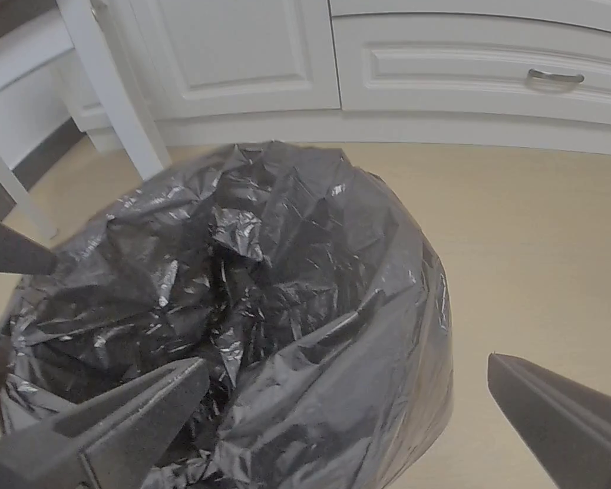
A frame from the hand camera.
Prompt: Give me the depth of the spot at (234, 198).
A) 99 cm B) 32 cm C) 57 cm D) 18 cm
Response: D)

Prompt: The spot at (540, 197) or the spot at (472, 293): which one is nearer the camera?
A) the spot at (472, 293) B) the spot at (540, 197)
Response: A)

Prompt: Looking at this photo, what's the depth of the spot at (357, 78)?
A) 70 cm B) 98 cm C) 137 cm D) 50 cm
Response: D)

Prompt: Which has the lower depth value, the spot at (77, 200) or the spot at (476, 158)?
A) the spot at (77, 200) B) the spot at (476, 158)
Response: B)

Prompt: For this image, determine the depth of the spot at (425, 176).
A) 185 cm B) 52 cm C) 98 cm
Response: B)

